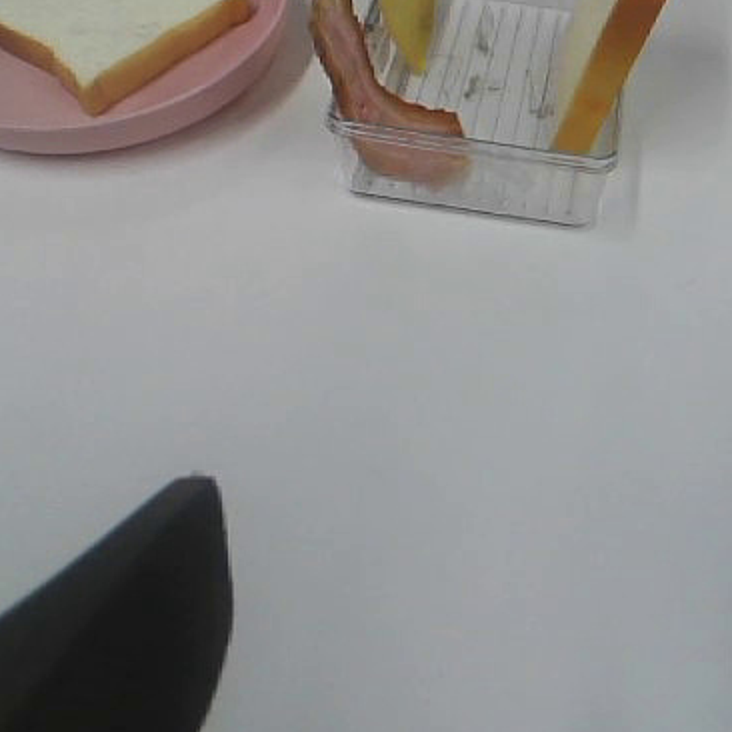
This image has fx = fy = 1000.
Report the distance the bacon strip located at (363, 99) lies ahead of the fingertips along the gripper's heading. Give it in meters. 0.351
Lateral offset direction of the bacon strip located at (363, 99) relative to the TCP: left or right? left
